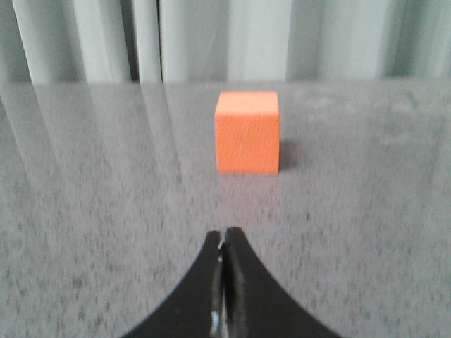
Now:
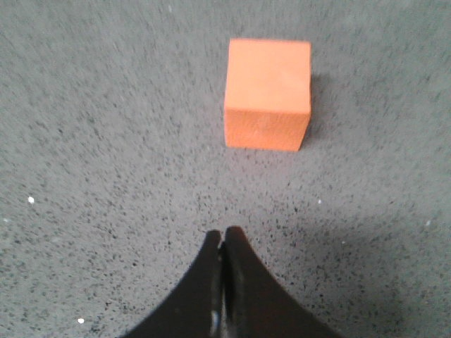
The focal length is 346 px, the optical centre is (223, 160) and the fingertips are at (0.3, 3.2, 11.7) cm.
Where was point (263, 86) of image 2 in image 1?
[244, 105]
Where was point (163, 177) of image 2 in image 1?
[165, 196]
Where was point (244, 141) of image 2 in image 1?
[233, 161]
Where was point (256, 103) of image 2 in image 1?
[238, 111]
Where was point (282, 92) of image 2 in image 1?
[258, 107]
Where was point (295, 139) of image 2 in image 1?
[273, 152]
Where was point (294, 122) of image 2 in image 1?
[269, 128]
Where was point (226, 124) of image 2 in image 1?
[217, 137]
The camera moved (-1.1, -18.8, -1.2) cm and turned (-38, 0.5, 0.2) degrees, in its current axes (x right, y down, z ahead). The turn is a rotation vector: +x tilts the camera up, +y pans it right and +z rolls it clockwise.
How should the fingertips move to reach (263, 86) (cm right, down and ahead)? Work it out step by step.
In image 1: (244, 105)
Lens distortion: small
Without the rotation = (244, 105) rotated by (38, -0.5, -0.2) degrees = (249, -211)
Shift in y = -211 − 86 = -297 px
Pixels from centre = -211 − 160 = -371 px
Depth = (focal length × move down − pixels from centre × move ahead) / shift = (346 × (-18.8) − (-371) × (-1.2)) / (-297) = (-6504.8 − 445.2) / (-297) = -6950 / (-297) = 23.4 cm
Right of the camera = (x − centre x) × depth / focal length = (263 − 223) × 23.4 / 346 = 2.7 cm
Down from the camera = (y − centre y) × depth / focal length = (86 − 160) × 23.4 / 346 = -5.0 cm
From the fingertips = (right, down, depth) − fingertips = (2.7, -5.0, 23.4) − (0.3, 3.2, 11.7) = (2.4, -8.2, 11.7) cm
Between the fingers? no
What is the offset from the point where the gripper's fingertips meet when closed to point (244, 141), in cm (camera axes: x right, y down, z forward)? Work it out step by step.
In image 1: (233, 161)
Lens distortion: small
Without the rotation = (233, 161) rotated by (38, -0.5, -0.2) degrees = (232, -109)
Shift in y = -109 − 141 = -250 px
Pixels from centre = -109 − 160 = -269 px
Depth = (focal length × move down − pixels from centre × move ahead) / shift = (346 × (-18.8) − (-269) × (-1.2)) / (-250) = (-6504.8 − 322.8) / (-250) = -6827.6 / (-250) = 27.3 cm
Right of the camera = (x − centre x) × depth / focal length = (244 − 223) × 27.3 / 346 = 1.7 cm
Down from the camera = (y − centre y) × depth / focal length = (141 − 160) × 27.3 / 346 = -1.5 cm
From the fingertips = (right, down, depth) − fingertips = (1.7, -1.5, 27.3) − (0.3, 3.2, 11.7) = (1.4, -4.7, 15.6) cm
Between the fingers? no
